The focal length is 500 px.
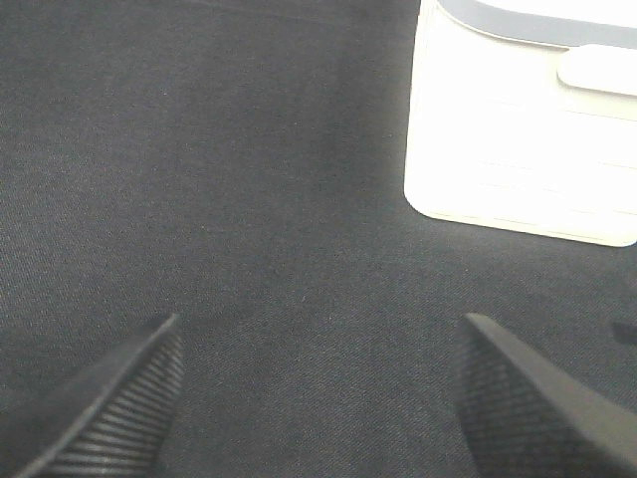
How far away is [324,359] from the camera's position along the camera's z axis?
1.257 feet

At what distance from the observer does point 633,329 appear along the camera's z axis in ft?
1.37

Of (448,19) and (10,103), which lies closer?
(448,19)

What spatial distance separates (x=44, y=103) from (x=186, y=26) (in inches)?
8.47

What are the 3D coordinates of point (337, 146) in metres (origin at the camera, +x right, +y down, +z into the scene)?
(0.021, -0.081, 0.538)

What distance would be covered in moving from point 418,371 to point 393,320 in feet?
0.15

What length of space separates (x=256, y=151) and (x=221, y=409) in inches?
10.55

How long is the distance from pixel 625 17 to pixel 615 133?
90 mm

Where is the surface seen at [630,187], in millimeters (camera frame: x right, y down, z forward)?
(252, -28, 406)

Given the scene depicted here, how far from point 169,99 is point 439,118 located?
326 mm

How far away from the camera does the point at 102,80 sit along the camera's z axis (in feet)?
1.90

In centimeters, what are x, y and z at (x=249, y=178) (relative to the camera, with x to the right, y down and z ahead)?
(-7.0, -4.3, 50.0)

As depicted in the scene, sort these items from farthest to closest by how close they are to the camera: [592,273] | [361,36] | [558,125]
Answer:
[361,36]
[592,273]
[558,125]

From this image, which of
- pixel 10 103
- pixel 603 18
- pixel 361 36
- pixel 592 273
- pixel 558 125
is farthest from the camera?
pixel 361 36

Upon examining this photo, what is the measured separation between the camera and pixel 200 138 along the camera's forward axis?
53.1cm

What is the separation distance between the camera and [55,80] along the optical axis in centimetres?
57.5

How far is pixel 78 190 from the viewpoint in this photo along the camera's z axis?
47.4 centimetres

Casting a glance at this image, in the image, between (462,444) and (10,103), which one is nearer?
(462,444)

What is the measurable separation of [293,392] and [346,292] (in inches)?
3.81

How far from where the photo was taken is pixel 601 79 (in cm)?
32.5

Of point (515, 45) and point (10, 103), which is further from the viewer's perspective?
point (10, 103)

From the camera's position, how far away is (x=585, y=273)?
45.2 cm

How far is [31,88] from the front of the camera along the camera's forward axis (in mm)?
563
